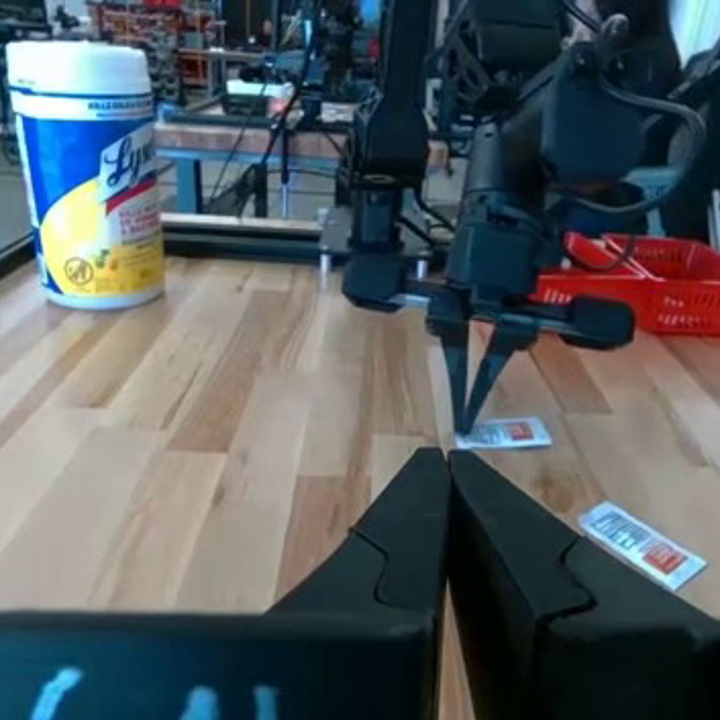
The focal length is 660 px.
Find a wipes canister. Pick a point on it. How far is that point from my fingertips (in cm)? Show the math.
Where the fingertips would meet: pixel (456, 489), depth ≈ 11.0 cm
Wipes canister: pixel (88, 174), depth ≈ 53.3 cm
Forward = object depth − fingertip depth = 53.3 − 11.0 = 42.3 cm
Right of the fingertips ≈ -25.9 cm
Down from the fingertips ≈ -18.1 cm
Distance = √(forward² + right² + down²) = √(42.3² + (-25.9)² + (-18.1)²) = 52.8 cm
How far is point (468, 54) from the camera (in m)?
0.43
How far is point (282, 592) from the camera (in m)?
0.31
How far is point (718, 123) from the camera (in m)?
0.70
